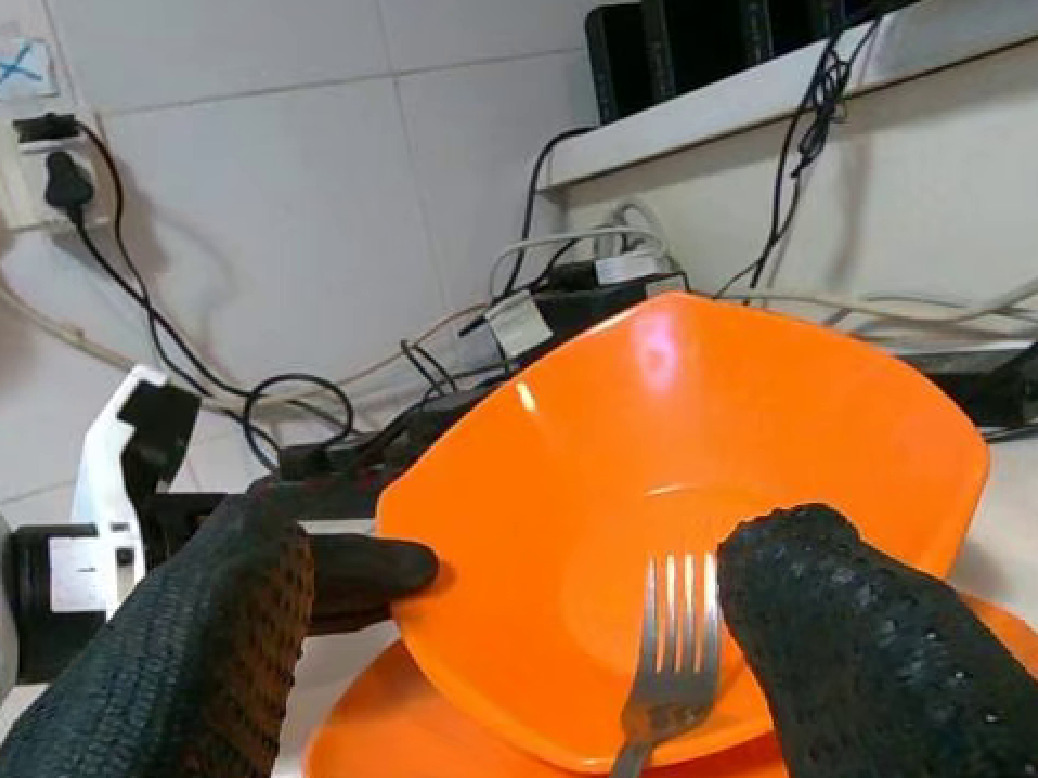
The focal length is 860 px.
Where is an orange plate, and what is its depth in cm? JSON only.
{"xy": [694, 415], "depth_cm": 34.6}
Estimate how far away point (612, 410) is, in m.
0.362
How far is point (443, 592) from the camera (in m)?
0.317
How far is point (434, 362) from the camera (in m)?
0.819
